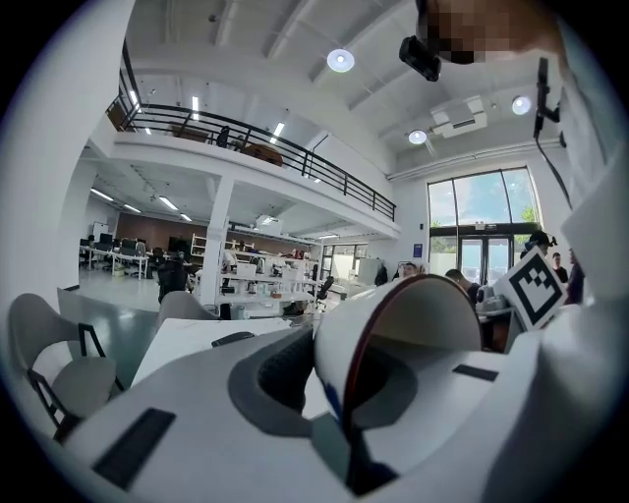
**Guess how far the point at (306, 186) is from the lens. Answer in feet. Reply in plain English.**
9.3 ft from the camera.

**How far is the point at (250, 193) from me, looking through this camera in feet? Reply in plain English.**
About 10.9 ft.

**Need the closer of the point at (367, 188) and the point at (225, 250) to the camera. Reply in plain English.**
The point at (225, 250), I think.

